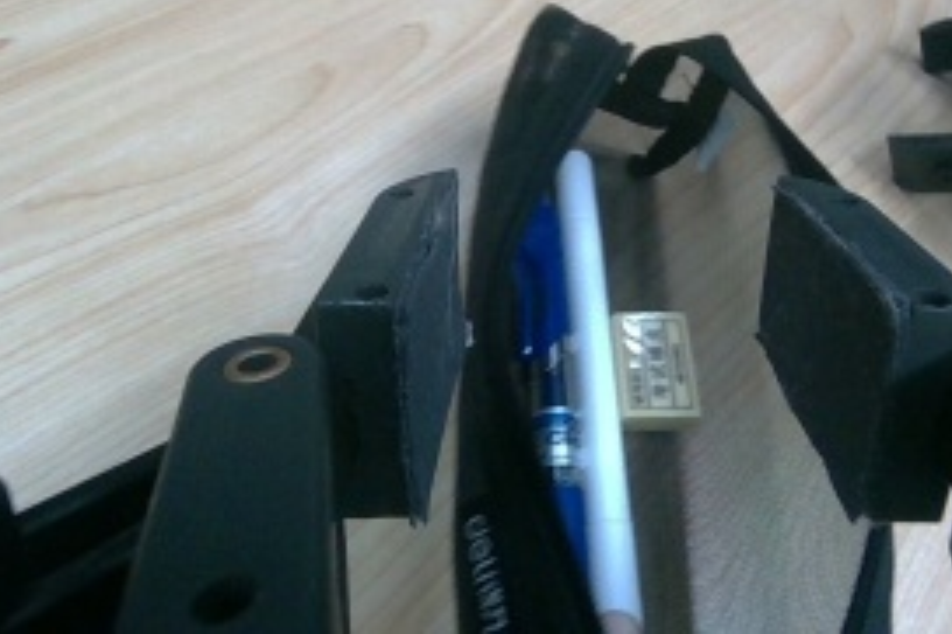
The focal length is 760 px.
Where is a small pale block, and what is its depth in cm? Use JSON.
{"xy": [652, 366], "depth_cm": 21.5}
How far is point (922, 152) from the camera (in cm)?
28.8
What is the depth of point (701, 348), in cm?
23.9
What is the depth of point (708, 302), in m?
0.249
